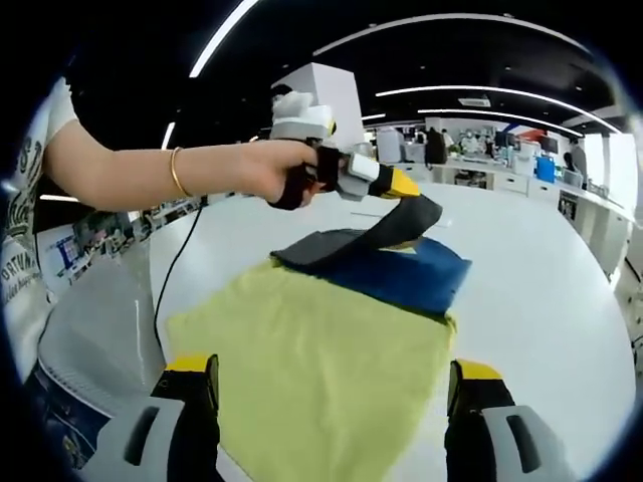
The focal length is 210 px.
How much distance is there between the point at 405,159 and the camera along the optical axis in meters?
2.200

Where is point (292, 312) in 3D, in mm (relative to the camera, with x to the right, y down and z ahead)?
(-49, 69, 270)

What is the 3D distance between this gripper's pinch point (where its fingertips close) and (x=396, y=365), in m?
0.084

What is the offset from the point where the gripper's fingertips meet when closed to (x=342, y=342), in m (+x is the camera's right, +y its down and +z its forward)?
(0.001, 0.033, 0.087)

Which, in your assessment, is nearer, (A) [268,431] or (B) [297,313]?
(A) [268,431]

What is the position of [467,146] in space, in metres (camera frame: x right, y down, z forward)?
(3.463, -2.885, 3.969)

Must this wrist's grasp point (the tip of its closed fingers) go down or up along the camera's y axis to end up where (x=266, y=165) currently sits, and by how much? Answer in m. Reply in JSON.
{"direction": "up", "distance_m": 0.143}

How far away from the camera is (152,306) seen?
1.075 ft

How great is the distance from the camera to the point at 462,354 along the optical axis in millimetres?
168

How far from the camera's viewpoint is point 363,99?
13.490 feet

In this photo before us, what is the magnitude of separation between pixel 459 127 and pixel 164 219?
26.062 feet

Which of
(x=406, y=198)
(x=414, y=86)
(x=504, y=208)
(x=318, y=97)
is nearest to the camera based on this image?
(x=406, y=198)

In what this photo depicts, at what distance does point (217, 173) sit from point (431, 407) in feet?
0.898

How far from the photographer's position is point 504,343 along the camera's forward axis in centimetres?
15.9

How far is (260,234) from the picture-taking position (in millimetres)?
579

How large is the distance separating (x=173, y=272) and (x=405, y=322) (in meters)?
0.556

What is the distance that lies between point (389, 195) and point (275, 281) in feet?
0.728

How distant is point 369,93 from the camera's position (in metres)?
3.820

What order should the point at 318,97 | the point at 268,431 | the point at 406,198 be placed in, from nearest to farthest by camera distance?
1. the point at 268,431
2. the point at 406,198
3. the point at 318,97

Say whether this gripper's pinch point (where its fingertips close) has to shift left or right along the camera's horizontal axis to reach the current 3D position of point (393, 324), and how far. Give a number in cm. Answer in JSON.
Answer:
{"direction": "right", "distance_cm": 6.0}

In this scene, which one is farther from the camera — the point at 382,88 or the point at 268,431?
the point at 382,88

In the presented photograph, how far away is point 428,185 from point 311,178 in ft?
2.960

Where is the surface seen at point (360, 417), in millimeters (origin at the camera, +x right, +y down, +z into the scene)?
(24, 128, 138)

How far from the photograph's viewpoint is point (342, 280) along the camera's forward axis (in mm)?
314

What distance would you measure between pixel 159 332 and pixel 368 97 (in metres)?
5.701

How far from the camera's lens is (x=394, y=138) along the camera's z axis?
81.40 inches

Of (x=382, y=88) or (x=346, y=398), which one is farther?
(x=382, y=88)
